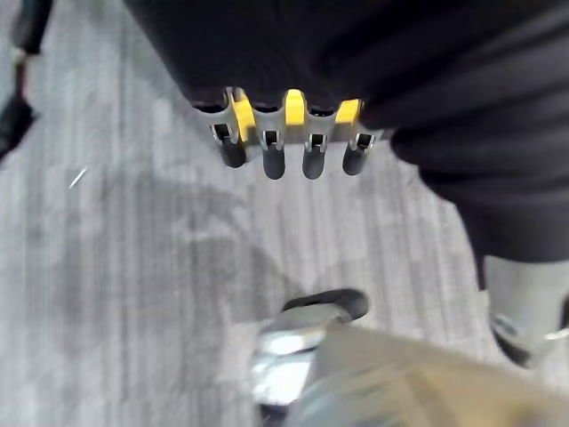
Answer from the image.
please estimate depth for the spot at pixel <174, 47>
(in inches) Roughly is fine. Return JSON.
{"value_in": 3}

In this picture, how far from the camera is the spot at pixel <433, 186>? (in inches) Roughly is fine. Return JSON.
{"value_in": 4}

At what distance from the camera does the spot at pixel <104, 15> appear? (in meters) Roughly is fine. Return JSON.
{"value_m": 0.61}

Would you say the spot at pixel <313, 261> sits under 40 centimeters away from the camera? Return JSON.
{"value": false}

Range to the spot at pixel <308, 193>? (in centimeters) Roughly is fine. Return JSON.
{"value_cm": 61}

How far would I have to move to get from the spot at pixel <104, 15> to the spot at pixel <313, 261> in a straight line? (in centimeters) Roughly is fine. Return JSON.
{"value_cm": 72}

